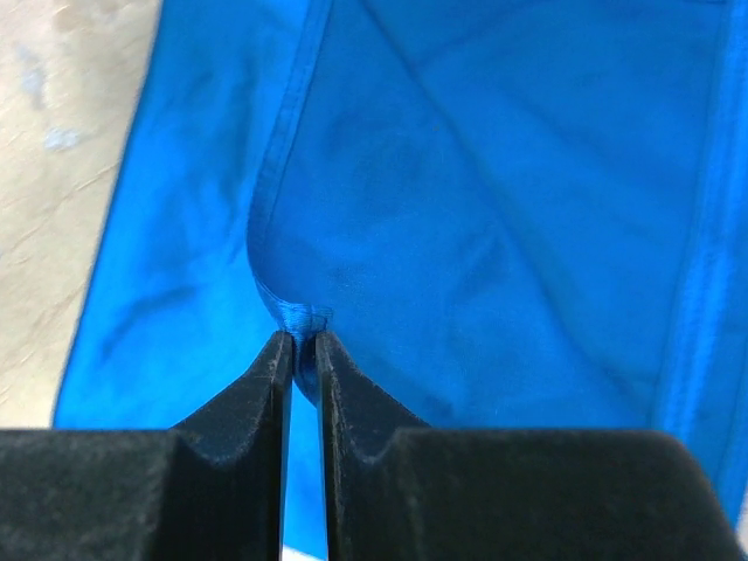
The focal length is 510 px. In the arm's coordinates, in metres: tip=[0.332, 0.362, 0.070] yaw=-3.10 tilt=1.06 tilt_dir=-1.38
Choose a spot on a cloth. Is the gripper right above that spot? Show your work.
Cloth: at (472, 181)
Where the gripper would land: (342, 346)
Offset right in the picture ~ 0.053 m
Offset up in the picture ~ 0.061 m
Picture right, in the arm's axes = (cos(yaw), sin(yaw)) = (cos(-3.10), sin(-3.10)) = (-0.999, -0.042)
Picture up, in the arm's axes = (-sin(yaw), cos(yaw)) = (0.042, -0.999)
Move = offset right * picture right + offset up * picture up = 0.053 * (-0.999, -0.042) + 0.061 * (0.042, -0.999) = (-0.050, -0.063) m
Goal = tip + move = (0.332, 0.362) + (-0.050, -0.063) = (0.282, 0.299) m
Length of the move = sqrt((-0.050)**2 + (-0.063)**2) = 0.080 m
Lined up (within 0.02 m)? 0.080 >= 0.02, so no
